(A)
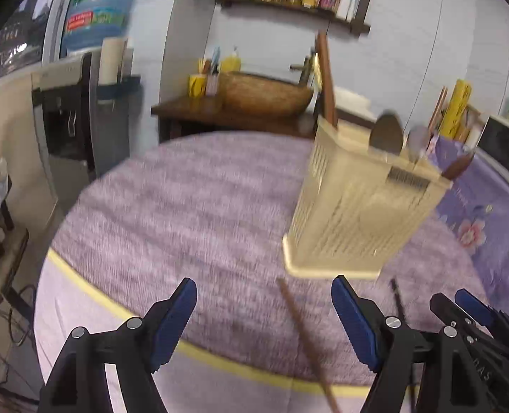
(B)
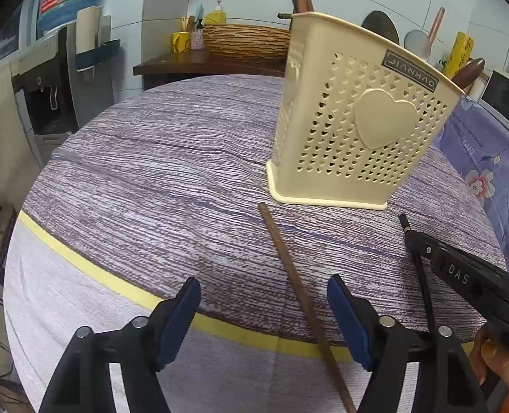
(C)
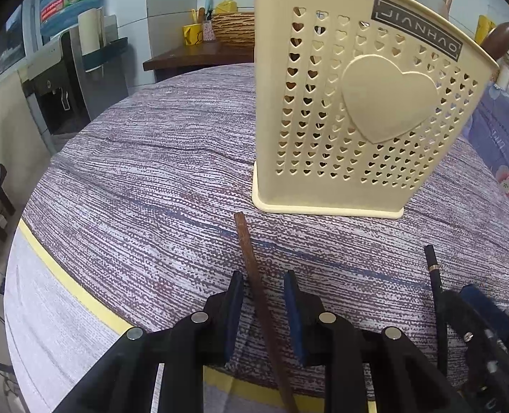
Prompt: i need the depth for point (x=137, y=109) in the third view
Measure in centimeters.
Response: Looks like 27.9 cm.

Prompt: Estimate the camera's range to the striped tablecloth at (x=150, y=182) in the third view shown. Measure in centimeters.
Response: I'd say 17.7 cm.

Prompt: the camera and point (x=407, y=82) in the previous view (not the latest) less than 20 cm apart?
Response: Yes.

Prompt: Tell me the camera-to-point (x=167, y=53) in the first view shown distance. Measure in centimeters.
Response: Its depth is about 64.8 cm.

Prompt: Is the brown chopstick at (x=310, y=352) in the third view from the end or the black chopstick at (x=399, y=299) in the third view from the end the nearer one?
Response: It's the brown chopstick.

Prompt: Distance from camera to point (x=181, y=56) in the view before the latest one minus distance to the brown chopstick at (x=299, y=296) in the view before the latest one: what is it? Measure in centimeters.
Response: Point (x=181, y=56) in the view before the latest one is farther by 55.0 cm.

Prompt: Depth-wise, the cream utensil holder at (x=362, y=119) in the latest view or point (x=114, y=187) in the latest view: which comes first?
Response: The cream utensil holder at (x=362, y=119) in the latest view sits closer.

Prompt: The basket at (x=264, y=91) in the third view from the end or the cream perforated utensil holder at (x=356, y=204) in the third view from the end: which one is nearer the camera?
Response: That's the cream perforated utensil holder.

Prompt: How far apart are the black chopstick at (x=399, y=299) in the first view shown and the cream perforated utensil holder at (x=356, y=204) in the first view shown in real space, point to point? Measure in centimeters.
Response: About 16.2 cm, straight-line.

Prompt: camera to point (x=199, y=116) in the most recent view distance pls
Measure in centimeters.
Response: The depth is 25.1 cm.

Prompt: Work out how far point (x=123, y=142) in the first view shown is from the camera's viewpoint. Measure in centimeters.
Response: About 82.8 cm.

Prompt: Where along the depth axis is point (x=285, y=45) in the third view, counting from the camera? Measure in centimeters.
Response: The camera is 7.1 cm from point (x=285, y=45) in the third view.

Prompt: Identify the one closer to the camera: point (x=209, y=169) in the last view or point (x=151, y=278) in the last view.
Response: Point (x=151, y=278) in the last view.

